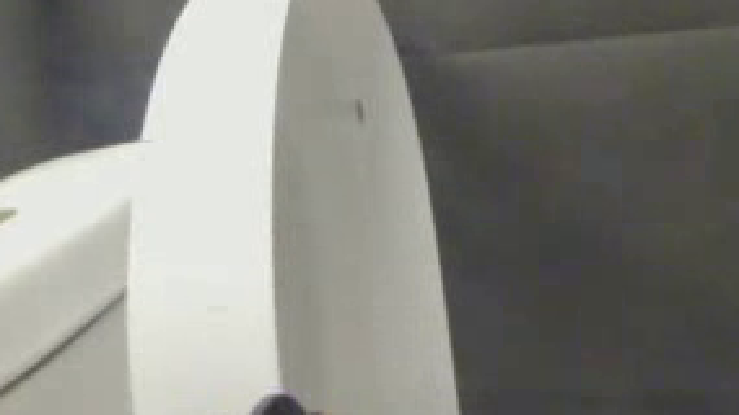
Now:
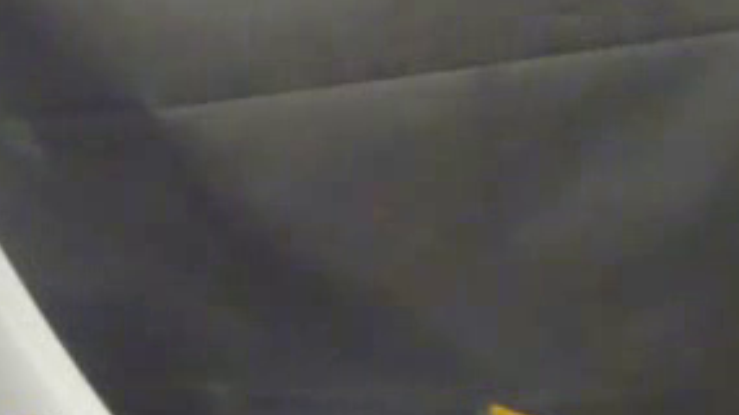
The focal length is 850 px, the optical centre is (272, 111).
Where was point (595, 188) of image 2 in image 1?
out of view
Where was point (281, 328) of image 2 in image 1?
[555, 310]
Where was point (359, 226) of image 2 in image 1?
[660, 194]
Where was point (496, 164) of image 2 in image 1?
out of view
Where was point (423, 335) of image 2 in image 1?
[709, 317]
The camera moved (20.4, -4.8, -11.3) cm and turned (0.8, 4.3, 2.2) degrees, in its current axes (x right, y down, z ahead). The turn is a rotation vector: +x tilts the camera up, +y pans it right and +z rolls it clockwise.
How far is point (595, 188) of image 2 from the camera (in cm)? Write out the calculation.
Same point in image 1: out of view, so can't triangulate
Estimated depth ≈ 75.6 cm
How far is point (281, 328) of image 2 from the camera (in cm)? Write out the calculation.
Same point in image 1: (555, 310)
Lens distortion: too large to triangulate
Estimated depth ≈ 86.0 cm
